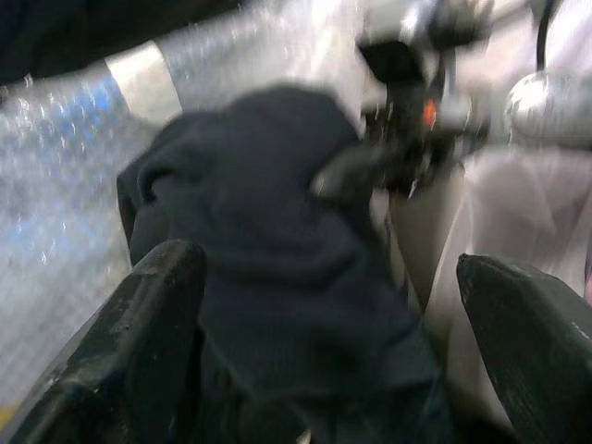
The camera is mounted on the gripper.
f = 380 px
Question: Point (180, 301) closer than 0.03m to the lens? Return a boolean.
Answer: false

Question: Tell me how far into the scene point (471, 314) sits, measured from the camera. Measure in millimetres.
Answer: 96mm

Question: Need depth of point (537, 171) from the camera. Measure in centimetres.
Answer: 38.1cm

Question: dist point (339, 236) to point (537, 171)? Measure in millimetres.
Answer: 301mm

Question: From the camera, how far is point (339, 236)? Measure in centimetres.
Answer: 19.0cm

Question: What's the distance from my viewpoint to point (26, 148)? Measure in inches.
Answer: 7.8in

